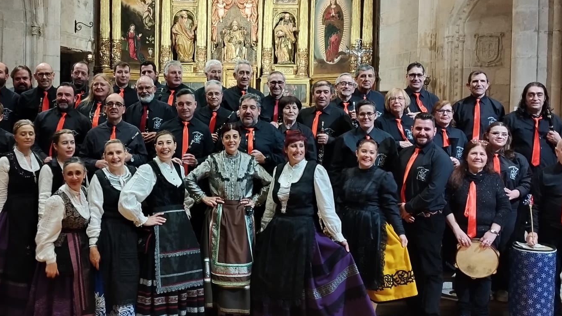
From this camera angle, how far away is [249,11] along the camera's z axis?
43.8ft

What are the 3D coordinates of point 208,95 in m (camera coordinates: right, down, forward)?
(-0.68, -0.59, 5.48)

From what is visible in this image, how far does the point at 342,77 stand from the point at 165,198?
7.98ft

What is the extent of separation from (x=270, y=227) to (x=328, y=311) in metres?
0.73

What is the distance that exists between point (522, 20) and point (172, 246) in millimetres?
5283

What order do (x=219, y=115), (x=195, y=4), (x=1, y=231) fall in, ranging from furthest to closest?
(x=195, y=4), (x=219, y=115), (x=1, y=231)

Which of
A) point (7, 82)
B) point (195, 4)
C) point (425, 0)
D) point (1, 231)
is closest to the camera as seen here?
point (1, 231)

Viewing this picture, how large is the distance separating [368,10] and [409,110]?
746cm

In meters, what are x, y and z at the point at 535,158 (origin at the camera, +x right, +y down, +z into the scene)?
(2.28, 0.00, 5.56)

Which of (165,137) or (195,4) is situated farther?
(195,4)

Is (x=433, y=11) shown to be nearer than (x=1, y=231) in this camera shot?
No

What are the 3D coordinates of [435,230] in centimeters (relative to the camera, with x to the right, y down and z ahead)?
(118, 55, 469)

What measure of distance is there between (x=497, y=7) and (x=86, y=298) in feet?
26.2

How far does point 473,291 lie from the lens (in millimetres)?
4863

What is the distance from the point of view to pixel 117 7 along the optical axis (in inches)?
473

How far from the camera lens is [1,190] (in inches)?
160

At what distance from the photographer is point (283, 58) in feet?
43.9

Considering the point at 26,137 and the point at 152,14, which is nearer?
the point at 26,137

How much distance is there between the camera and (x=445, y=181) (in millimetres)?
4647

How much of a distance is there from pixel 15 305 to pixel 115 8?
29.6 feet

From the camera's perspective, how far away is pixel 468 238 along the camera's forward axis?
4.65m

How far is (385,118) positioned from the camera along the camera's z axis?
5.46 metres

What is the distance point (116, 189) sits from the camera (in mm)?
4033
